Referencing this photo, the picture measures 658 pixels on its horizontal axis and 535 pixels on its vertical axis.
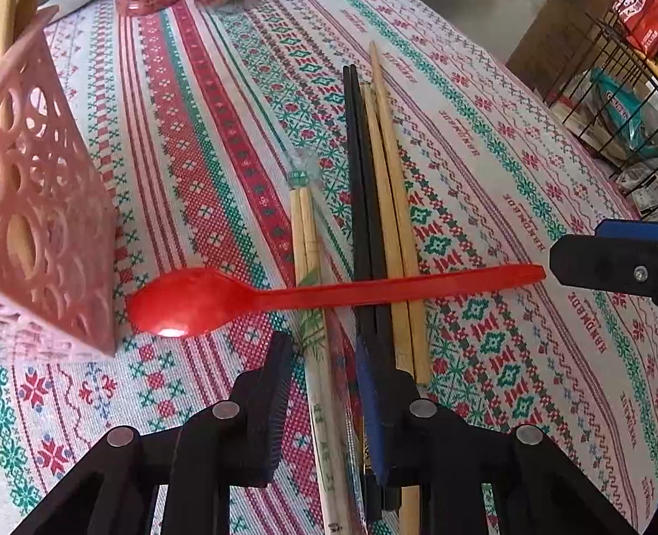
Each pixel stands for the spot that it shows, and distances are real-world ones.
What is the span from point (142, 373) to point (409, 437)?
96 mm

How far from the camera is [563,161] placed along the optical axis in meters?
0.218

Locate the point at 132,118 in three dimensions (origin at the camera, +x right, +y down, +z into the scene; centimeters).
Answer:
(-10.8, -8.0, 15.9)

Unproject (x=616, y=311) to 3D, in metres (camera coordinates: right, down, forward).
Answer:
(0.184, 0.030, 0.168)

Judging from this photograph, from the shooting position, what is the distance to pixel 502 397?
0.446 ft

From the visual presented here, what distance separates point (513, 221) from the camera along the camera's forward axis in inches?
7.09

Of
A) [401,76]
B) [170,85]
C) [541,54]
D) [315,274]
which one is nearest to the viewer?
[315,274]

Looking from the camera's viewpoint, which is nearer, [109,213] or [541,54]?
[109,213]

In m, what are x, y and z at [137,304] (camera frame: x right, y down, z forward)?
(-0.070, 0.014, 0.116)

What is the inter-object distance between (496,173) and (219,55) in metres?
0.194

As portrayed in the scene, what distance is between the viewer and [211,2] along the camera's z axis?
0.207 m

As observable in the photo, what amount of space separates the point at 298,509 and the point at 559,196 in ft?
0.773

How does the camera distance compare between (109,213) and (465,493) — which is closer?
(465,493)

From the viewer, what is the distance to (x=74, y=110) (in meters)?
0.153

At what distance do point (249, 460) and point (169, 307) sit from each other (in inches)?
2.61

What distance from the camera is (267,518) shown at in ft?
0.332

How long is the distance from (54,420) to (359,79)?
25.0 cm

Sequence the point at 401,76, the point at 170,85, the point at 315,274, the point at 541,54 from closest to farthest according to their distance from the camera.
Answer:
the point at 315,274 → the point at 170,85 → the point at 401,76 → the point at 541,54

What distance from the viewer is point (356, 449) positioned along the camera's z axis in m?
0.118

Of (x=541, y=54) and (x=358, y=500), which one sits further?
(x=541, y=54)

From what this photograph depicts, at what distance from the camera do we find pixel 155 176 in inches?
5.82

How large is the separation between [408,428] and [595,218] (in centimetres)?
22.6

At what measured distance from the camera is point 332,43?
0.222 meters
